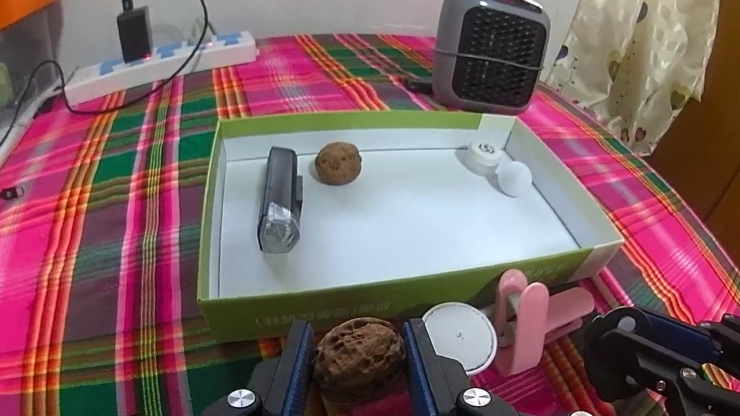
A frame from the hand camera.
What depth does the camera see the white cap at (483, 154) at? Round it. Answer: The white cap at (483, 154) sits about 25 cm away.
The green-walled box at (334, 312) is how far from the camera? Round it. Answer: Roughly 15 cm.
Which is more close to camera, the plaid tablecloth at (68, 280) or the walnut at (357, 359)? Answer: The walnut is in front.
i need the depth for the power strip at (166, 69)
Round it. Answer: Approximately 35 cm.
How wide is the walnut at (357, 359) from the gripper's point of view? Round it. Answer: 3 cm, roughly.
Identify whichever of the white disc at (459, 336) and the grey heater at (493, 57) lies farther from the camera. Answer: The grey heater is farther.
